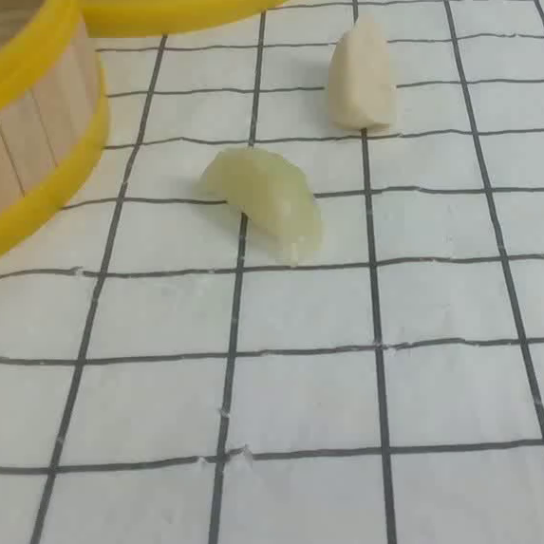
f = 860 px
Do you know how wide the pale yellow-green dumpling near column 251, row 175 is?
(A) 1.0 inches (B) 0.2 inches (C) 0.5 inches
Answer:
A
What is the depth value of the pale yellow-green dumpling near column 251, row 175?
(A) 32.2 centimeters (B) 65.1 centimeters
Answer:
A
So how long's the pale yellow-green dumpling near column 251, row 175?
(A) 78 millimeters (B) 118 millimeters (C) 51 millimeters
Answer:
C
